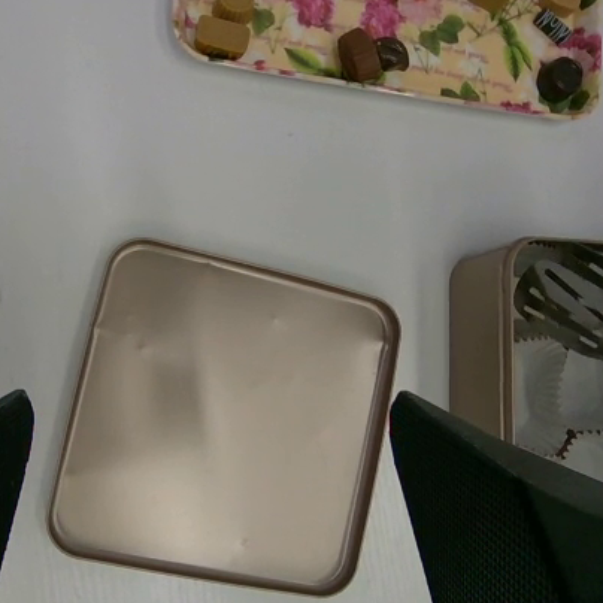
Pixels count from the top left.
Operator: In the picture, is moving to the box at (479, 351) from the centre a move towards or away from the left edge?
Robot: away from
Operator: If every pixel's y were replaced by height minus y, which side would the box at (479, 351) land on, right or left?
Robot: right
